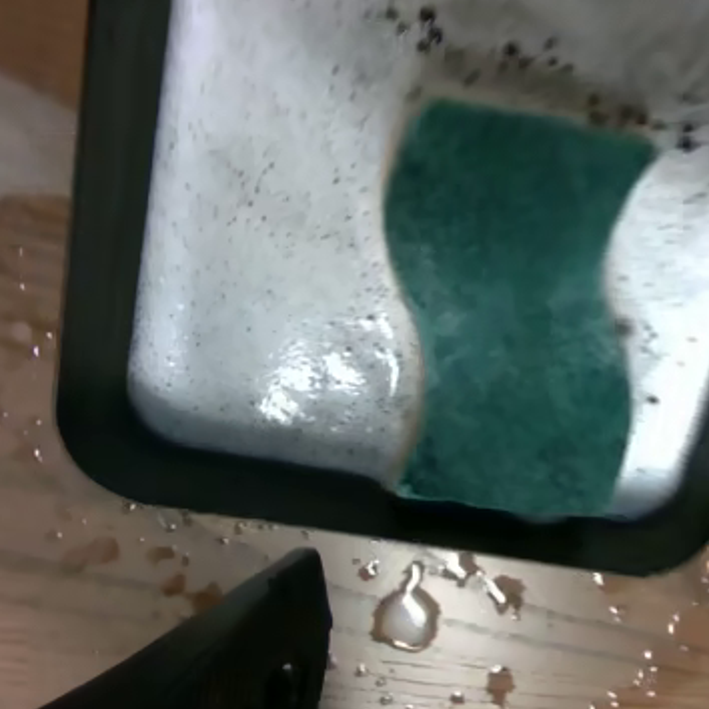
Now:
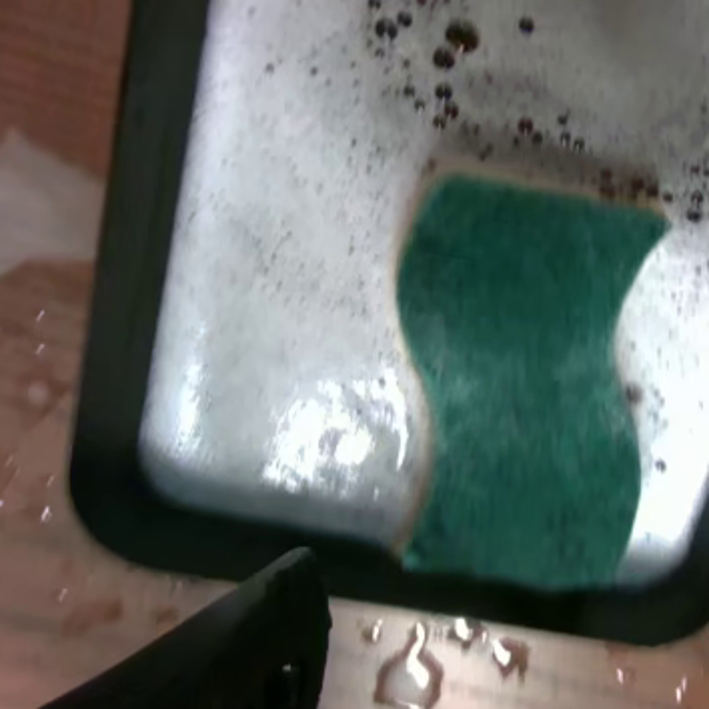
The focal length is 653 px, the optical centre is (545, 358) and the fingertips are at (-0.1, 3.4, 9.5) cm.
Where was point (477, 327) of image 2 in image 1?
[466, 257]
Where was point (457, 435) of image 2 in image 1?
[448, 368]
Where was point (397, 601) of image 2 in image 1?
[392, 535]
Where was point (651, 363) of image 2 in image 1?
[642, 297]
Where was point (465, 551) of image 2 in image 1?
[458, 484]
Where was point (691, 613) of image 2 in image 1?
[683, 544]
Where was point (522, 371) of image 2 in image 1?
[512, 301]
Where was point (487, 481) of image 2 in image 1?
[479, 414]
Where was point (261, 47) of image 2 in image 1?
out of view
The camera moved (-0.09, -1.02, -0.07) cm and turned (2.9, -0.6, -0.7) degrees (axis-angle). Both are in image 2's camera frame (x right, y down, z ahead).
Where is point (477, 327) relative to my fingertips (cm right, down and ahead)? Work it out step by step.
Same point in image 1: (466, 257)
Lens distortion: small
With the camera's turn undone = (466, 257) rotated by (-2.9, 0.6, 0.7) degrees = (474, 290)
Shift in y = 290 - 327 = -37 px
Pixels from centre = 290 - 358 = -68 px
Depth = (focal length * move down - pixels from centre * move ahead) / shift = (653 * (-1.02) - (-68) * (-0.07)) / (-37) = (-666.06 - 4.76) / (-37) = -670.82 / (-37) = 18.1 cm
Right of the camera = (x - centre x) * depth / focal length = (477 - 545) * 18.1 / 653 = -1.9 cm
Down from the camera = (y - centre y) * depth / focal length = (327 - 358) * 18.1 / 653 = -0.9 cm
Offset = (right, down, depth) - fingertips = (-1.9, -0.9, 18.1) - (-0.1, 3.4, 9.5) = (-1.8, -4.3, 8.6) cm
Between the fingers? no
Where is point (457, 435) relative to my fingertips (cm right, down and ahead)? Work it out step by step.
Same point in image 1: (448, 368)
Lens distortion: small
With the camera's turn undone = (448, 368) rotated by (-2.9, 0.6, 0.7) degrees = (454, 400)
Shift in y = 400 - 435 = -35 px
Pixels from centre = 400 - 358 = 42 px
Depth = (focal length * move down - pixels from centre * move ahead) / shift = (653 * (-1.02) - 42 * (-0.07)) / (-35) = (-666.06 - (-2.94)) / (-35) = -663.12 / (-35) = 18.9 cm
Right of the camera = (x - centre x) * depth / focal length = (457 - 545) * 18.9 / 653 = -2.5 cm
Down from the camera = (y - centre y) * depth / focal length = (435 - 358) * 18.9 / 653 = 2.2 cm
Offset = (right, down, depth) - fingertips = (-2.5, 2.2, 18.9) - (-0.1, 3.4, 9.5) = (-2.4, -1.2, 9.4) cm
Between the fingers? no
